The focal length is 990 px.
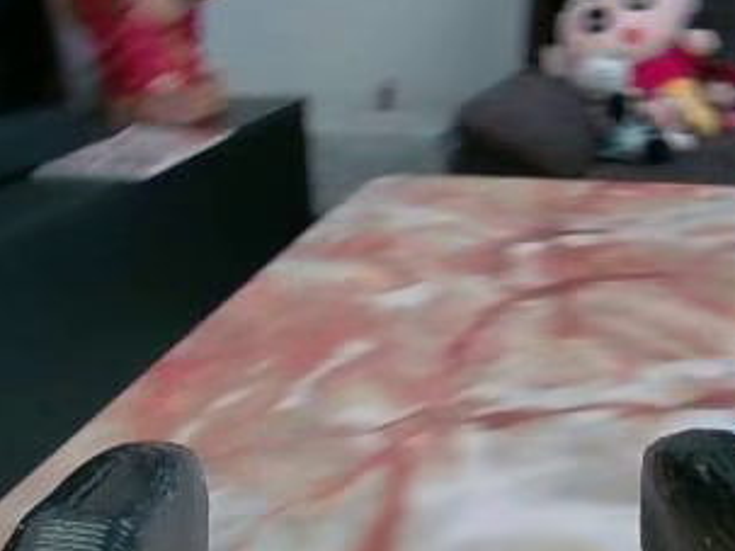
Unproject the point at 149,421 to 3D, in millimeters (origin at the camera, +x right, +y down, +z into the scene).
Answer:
(-91, 61, 406)

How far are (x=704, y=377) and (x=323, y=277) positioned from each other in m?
0.224

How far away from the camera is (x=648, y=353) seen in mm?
439

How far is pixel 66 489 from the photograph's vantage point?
84 mm

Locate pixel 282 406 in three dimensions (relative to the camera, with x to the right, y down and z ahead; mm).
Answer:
(-35, 55, 411)

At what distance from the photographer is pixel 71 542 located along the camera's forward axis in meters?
0.070

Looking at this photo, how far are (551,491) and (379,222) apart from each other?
0.343 meters

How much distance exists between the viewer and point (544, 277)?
21.07 inches

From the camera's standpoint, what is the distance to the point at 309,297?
53.0 cm

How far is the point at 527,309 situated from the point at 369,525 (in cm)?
20.0

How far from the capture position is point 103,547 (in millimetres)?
70

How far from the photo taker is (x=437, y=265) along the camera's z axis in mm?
563

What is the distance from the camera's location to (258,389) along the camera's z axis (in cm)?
42.8

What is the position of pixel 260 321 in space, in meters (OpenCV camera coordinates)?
(-0.054, 0.024, 0.500)

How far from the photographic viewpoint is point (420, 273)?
1.810 ft

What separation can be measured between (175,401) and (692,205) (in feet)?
1.271
